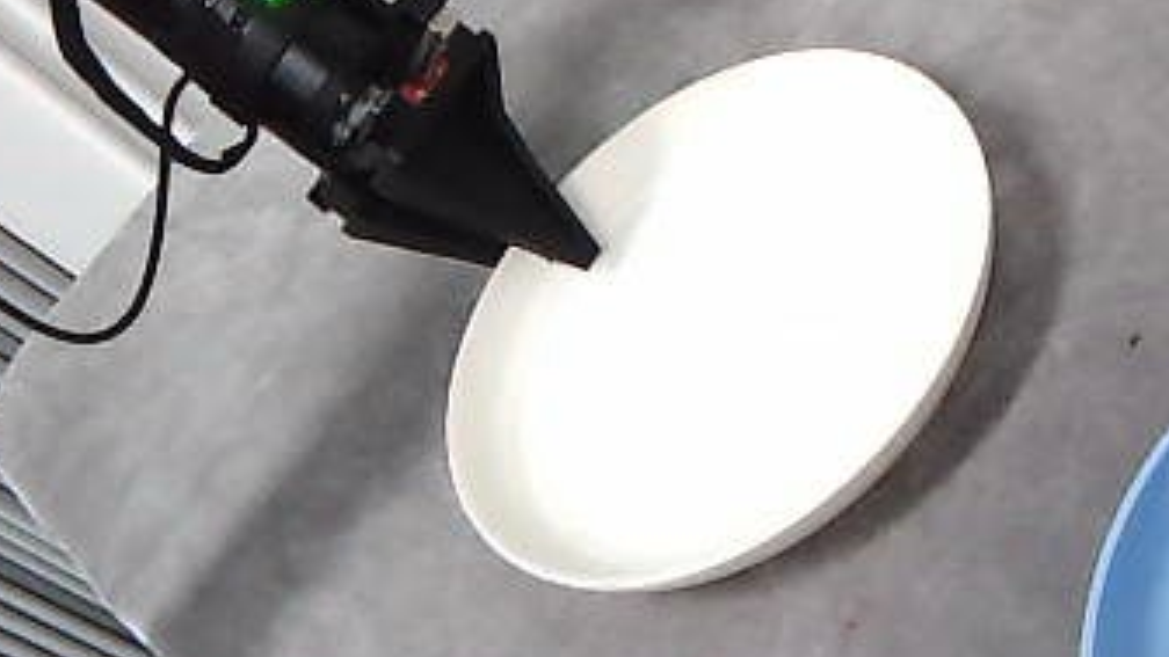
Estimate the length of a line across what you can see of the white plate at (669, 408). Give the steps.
Real span: about 19.2 cm
Opposite edges: (498, 550), (948, 100)
Apparent span = sqrt((948 - 498)^2 + (550 - 100)^2) = 636 px
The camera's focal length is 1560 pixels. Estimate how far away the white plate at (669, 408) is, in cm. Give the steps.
Depth = focal length * real span / apparent span = 1560 * 19.2 / 636 = 47.1 cm
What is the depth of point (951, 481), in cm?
43.0
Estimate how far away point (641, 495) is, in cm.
48.2
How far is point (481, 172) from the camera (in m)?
0.51
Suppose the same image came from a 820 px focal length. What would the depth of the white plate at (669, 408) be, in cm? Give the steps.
Depth = focal length * real span / apparent span = 820 * 19.2 / 636 = 24.8 cm
